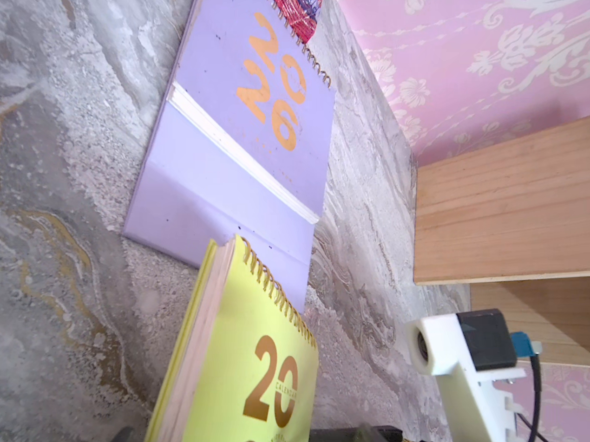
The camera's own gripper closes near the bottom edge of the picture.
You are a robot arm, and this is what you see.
[request] please estimate depth for the spiral binding at (312,60)
[reply] 287 millimeters
[request] Give me the in-plane correction for aiming the gripper at the spiral binding at (312,60).
[reply] 59 millimeters right and 114 millimeters up
